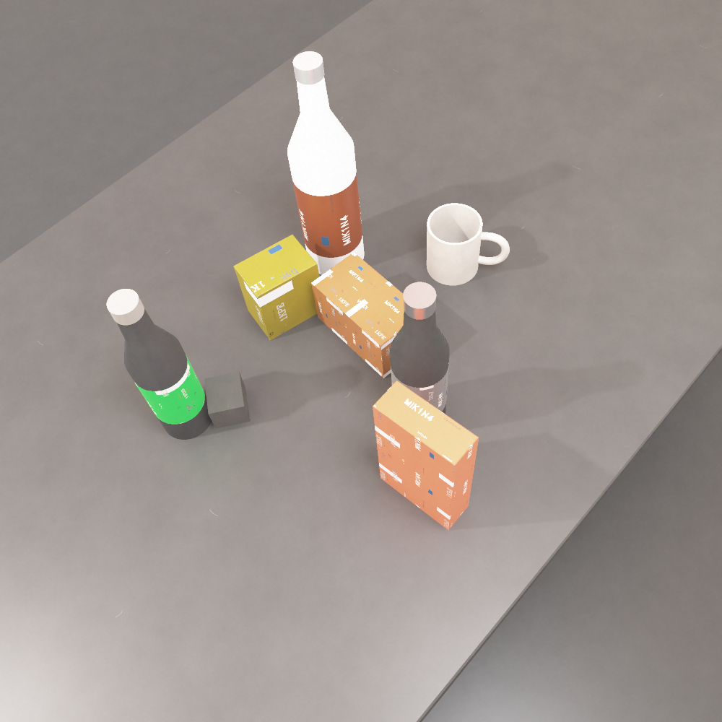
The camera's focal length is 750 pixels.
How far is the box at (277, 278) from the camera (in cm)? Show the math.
Physical size ≈ 10.4 cm
Opposite edges: (262, 250), (301, 322)
Size in the image = sqrt((301 - 262)^2 + (322 - 250)^2) = 82 px
Depth = focal length * physical size / size in the image = 750 * 10.4 / 82 = 95.1 cm
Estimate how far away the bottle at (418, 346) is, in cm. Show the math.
Physical size ≈ 5.7 cm
Opposite edges: (391, 345), (448, 349)
Size in the image = sqrt((448 - 391)^2 + (349 - 345)^2) = 57 px
Depth = focal length * physical size / size in the image = 750 * 5.7 / 57 = 75.0 cm
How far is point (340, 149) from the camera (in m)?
0.825
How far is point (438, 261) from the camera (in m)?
0.936
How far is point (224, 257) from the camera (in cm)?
101.8
